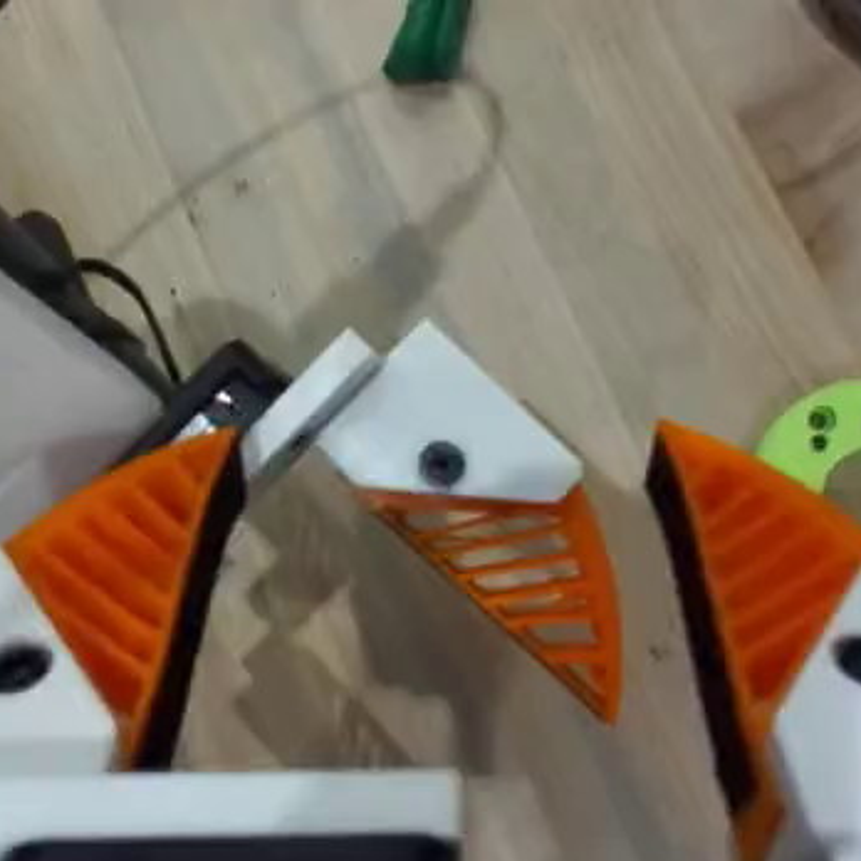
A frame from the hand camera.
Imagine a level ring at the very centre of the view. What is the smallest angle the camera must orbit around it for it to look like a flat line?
79°.
